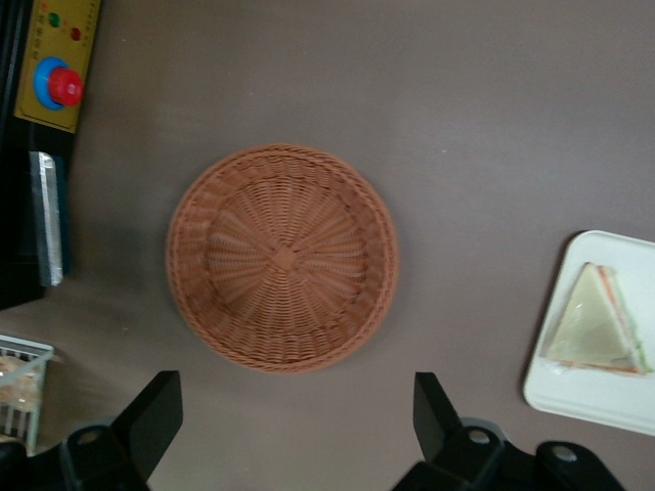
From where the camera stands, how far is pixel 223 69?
52.3 cm

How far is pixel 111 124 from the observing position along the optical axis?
537 mm

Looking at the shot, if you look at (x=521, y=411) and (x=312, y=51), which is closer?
(x=312, y=51)

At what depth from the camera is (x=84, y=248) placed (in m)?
0.563

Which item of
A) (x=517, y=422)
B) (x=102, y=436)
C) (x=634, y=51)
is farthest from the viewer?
(x=517, y=422)

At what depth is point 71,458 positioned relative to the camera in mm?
97

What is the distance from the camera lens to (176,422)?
0.471ft

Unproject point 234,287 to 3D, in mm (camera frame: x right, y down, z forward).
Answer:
(-132, 52, 551)

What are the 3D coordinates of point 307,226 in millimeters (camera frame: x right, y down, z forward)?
(-31, -33, 535)

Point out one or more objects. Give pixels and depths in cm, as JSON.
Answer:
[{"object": "sandwich", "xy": [596, 323], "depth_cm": 55.0}, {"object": "basket", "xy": [282, 257], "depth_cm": 54.2}, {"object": "tray", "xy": [572, 394], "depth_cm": 56.7}]

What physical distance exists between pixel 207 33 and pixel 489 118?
1.271ft

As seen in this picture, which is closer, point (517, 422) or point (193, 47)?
point (193, 47)

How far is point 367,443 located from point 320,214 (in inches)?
13.72

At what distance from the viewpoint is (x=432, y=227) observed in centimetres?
54.3

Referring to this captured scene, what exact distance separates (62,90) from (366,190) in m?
0.382

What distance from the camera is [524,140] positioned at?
1.716 feet

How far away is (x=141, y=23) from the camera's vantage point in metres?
0.518

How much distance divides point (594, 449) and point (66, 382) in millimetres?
789
